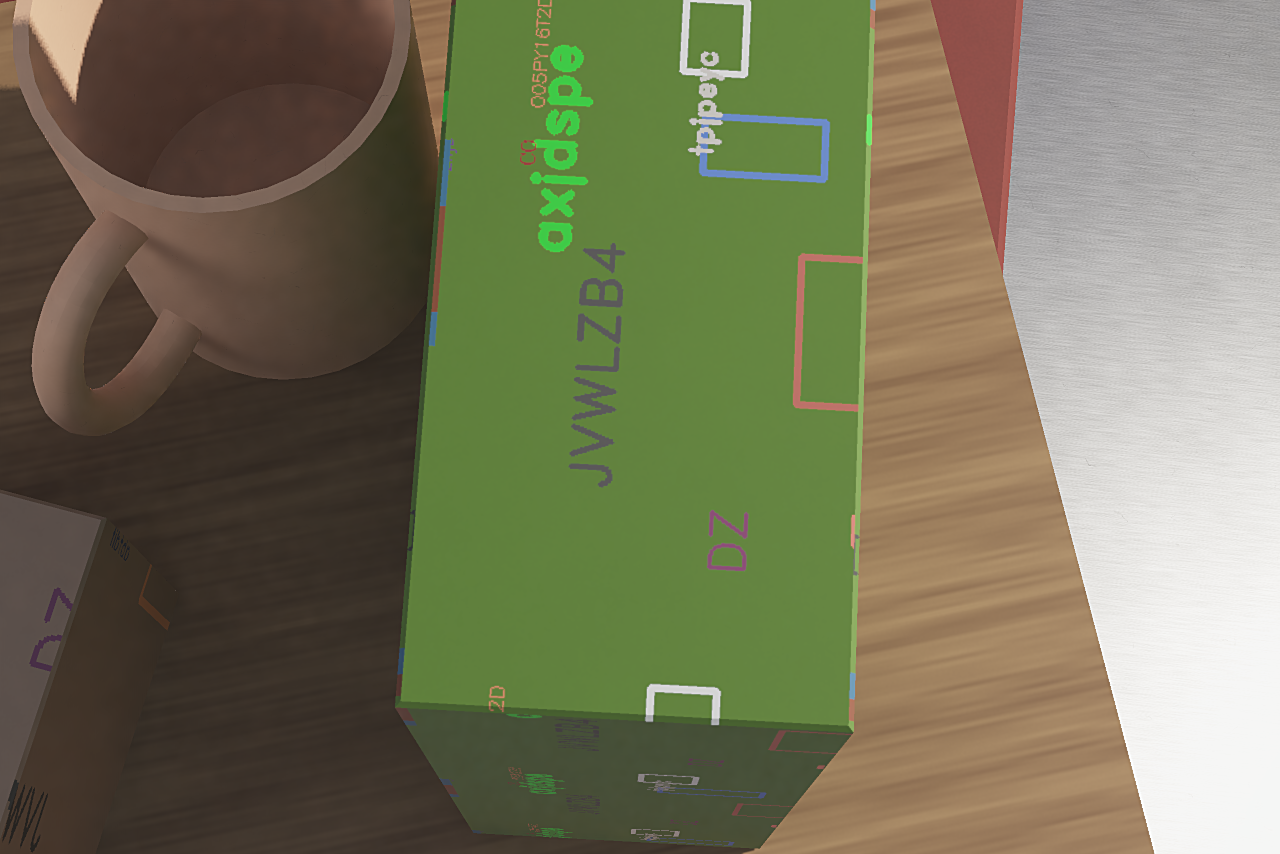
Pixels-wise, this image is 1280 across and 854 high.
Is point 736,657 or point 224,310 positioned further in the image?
point 224,310

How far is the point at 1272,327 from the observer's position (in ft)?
4.424

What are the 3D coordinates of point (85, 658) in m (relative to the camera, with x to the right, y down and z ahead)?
(-0.110, 0.046, 0.465)

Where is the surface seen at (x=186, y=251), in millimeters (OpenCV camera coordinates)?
(-89, -34, 459)

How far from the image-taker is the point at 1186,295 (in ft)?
4.437

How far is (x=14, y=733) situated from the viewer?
442 millimetres

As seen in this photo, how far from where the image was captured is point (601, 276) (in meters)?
0.338

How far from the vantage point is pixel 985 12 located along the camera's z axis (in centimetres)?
57.4

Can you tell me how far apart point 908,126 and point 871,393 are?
0.222ft

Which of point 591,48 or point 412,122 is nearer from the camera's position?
point 591,48

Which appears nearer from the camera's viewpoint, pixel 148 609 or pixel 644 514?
pixel 644 514

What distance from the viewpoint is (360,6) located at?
1.636 ft

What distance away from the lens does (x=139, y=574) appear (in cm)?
49.1

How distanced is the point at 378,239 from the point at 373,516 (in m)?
0.078

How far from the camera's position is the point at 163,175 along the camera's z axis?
55.3 cm

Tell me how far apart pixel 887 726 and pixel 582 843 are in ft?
0.240

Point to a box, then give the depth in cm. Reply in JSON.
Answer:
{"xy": [641, 416], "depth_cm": 33.3}

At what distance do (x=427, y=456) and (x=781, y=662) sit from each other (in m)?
0.058
